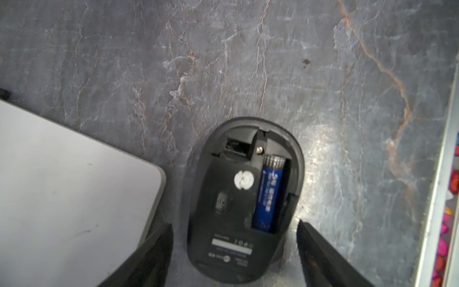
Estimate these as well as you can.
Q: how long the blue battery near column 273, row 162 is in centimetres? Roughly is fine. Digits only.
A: 4
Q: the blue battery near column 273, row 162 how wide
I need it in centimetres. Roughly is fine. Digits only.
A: 1
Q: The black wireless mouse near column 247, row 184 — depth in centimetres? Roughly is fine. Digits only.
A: 9
